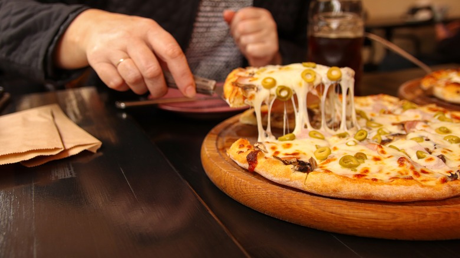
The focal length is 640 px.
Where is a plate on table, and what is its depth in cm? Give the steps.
Position in the image: (199, 105)
Edge pixels: (158, 105), (246, 108)
Apparent size = √((246 − 158)² + (108 − 105)²) = 88 px
Actual size ≈ 12.0 cm
Depth = focal length × actual size / apparent size = 640 × 12.0 / 88 = 87.3 cm
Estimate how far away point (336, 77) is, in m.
0.737
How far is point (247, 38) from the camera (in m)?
0.990
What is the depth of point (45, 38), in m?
0.826
